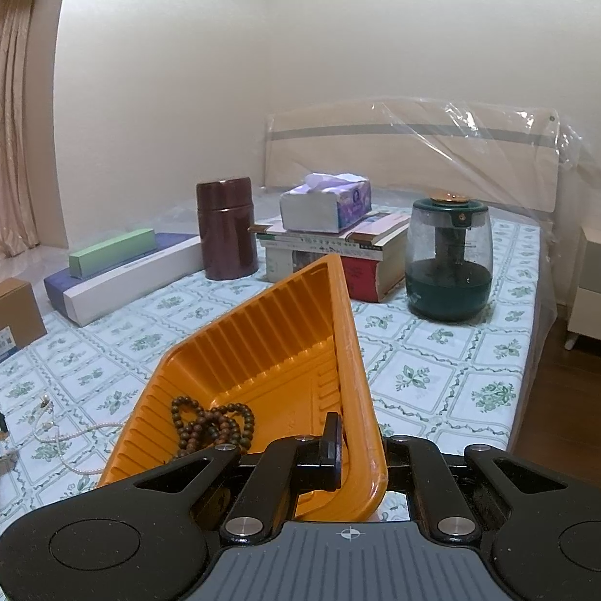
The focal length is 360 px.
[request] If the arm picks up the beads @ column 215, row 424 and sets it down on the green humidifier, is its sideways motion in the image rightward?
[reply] yes
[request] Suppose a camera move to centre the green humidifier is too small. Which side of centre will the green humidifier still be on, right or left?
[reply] right
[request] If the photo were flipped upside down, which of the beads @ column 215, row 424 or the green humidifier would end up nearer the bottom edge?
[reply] the green humidifier
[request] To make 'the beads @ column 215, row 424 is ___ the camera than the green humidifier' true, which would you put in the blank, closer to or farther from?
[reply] closer to
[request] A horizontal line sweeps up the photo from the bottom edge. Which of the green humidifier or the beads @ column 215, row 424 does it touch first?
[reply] the beads
